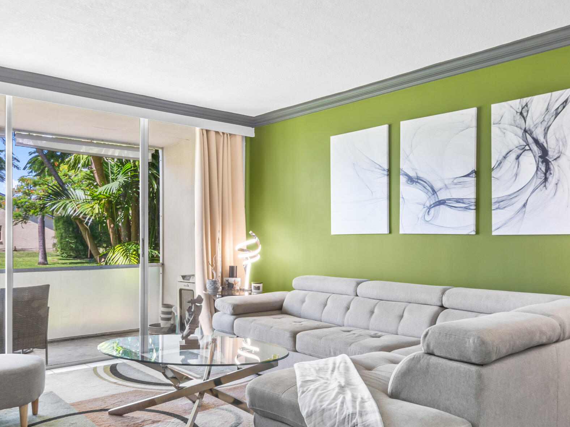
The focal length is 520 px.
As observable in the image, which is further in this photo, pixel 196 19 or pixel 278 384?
pixel 196 19

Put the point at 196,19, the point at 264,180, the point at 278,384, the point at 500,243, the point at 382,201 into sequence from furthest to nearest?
the point at 264,180, the point at 382,201, the point at 500,243, the point at 196,19, the point at 278,384

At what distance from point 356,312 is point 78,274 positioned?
264cm

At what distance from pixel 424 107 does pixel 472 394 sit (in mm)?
3050

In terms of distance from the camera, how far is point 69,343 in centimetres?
482

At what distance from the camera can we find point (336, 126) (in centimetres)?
534

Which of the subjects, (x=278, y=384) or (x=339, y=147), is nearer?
(x=278, y=384)

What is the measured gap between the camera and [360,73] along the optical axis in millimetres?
4602

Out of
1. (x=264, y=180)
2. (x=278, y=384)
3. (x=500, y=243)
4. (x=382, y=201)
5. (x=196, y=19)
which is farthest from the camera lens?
(x=264, y=180)

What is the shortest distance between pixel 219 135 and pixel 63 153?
177 cm

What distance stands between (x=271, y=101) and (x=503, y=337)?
3.84m

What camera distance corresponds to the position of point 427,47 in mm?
4017

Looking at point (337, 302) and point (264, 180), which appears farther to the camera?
point (264, 180)

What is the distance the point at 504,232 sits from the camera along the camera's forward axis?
4016 millimetres

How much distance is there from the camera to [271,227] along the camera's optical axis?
236 inches

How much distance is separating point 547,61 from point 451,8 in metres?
1.00

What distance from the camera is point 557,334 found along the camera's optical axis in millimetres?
2539

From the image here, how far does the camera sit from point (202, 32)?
363 centimetres

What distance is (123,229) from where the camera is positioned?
202 inches

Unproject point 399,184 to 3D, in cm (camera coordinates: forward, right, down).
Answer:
(475, 101, -24)

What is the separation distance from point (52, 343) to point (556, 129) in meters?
4.53

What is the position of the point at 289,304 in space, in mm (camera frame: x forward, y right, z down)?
(4980, 38, 888)

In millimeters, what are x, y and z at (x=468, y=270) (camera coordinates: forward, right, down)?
(4221, 1441, 460)
